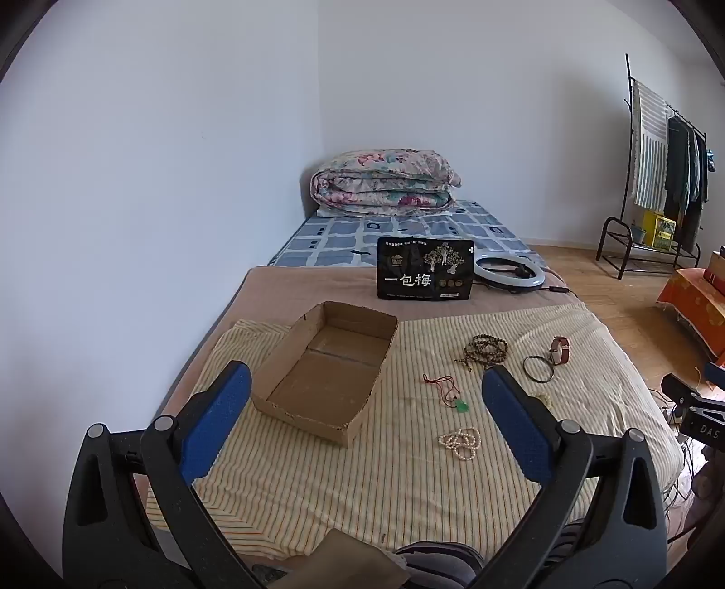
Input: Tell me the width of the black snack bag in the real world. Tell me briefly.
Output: 15.0 cm
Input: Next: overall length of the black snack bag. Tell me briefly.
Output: Somewhere around 23.9 cm.
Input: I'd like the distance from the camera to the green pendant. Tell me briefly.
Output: Somewhere near 39.8 cm.
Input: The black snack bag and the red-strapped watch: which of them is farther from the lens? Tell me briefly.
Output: My answer is the black snack bag.
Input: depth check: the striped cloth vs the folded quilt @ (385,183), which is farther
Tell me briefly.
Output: The folded quilt is the farther one.
